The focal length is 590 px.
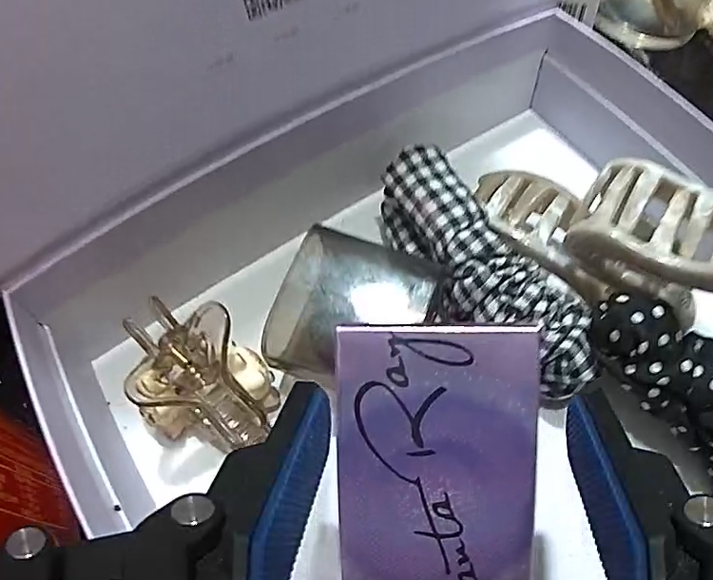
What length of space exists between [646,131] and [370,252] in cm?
11.7

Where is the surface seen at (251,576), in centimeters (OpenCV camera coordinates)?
(-1.6, 4.0, 7.5)

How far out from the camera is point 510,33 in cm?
19.5

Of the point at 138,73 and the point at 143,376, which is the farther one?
the point at 143,376

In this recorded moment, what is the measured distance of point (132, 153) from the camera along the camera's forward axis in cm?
15.4

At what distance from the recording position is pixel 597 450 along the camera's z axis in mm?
95

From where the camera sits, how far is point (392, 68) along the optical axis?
0.597 feet

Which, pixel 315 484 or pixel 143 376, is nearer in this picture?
pixel 315 484

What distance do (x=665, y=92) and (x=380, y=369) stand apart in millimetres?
140

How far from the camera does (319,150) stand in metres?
0.189

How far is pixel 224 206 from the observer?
184mm

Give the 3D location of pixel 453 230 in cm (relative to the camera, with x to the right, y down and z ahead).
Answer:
(3.0, -1.8, 17.9)

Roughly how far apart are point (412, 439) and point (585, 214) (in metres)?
0.084

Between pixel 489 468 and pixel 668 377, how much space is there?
0.198 ft

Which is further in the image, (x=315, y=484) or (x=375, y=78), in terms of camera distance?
(x=375, y=78)

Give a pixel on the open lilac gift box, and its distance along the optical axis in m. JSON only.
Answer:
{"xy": [645, 99], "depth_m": 0.186}

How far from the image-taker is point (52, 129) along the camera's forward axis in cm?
13.8

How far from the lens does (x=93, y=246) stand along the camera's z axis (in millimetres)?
162
